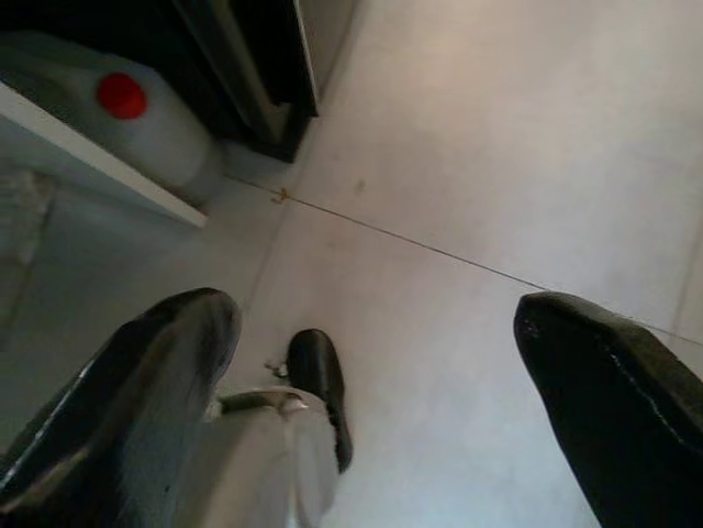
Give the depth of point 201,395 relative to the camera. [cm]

8.8 cm.

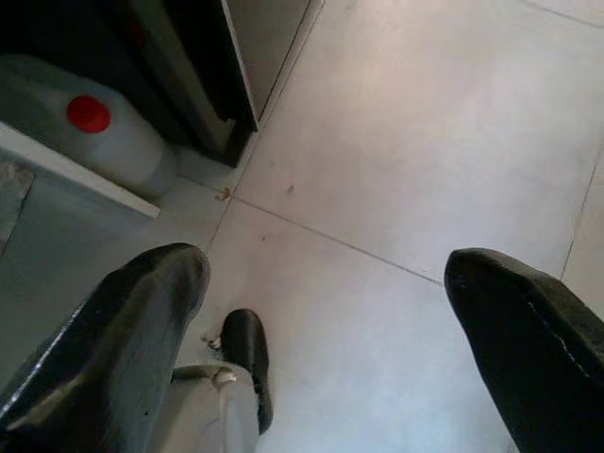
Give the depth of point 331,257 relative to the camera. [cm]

68.3 cm.

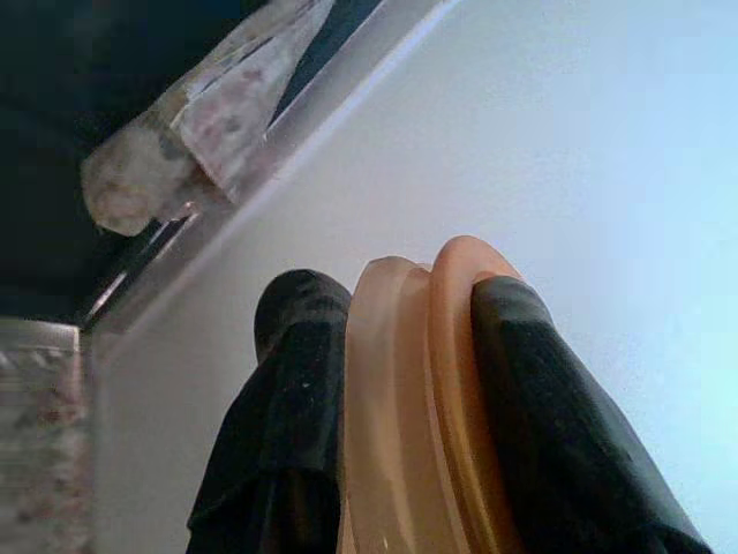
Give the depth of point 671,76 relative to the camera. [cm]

30.9 cm.

